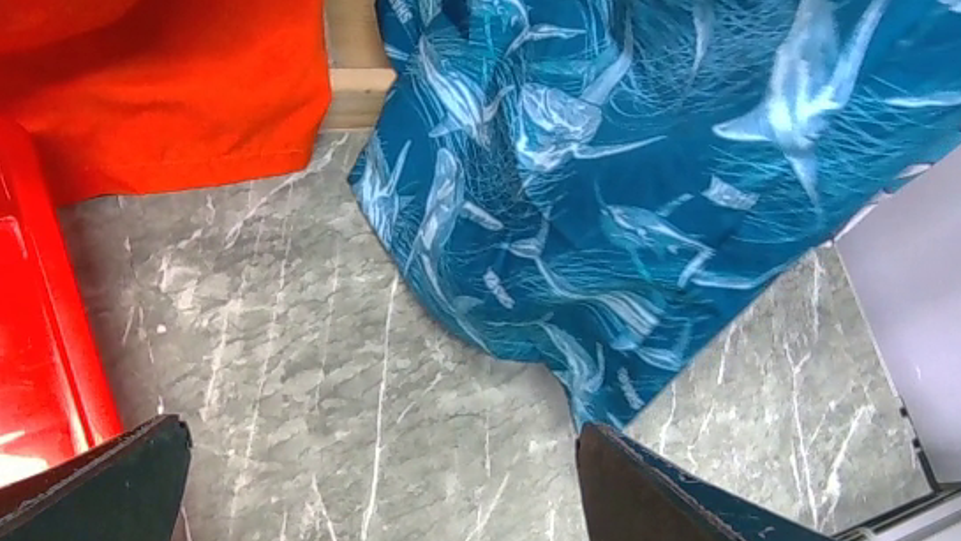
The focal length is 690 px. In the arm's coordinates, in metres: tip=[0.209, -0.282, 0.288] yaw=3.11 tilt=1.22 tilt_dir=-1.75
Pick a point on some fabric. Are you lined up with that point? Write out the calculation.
Fabric: pixel (633, 115)
Going straight down, the gripper lands at: (220, 520)
Gap right in the picture ≈ 0.122 m
Gap up in the picture ≈ 0.152 m
Picture right, in the arm's axes = (cos(yaw), sin(yaw)) = (cos(3.11), sin(3.11)) = (-1.000, 0.032)
Picture up, in the arm's axes = (-sin(yaw), cos(yaw)) = (-0.032, -1.000)
Move = gap right × picture right + gap up × picture up = 0.122 × (-1.000, 0.032) + 0.152 × (-0.032, -1.000) = (-0.127, -0.148) m
Goal = tip + move = (0.209, -0.282) + (-0.127, -0.148) = (0.082, -0.430) m
Length of the move = √((-0.127)² + (-0.148)²) = 0.195 m
Lined up (within 0.02 m)? 0.195 ≥ 0.02, so no
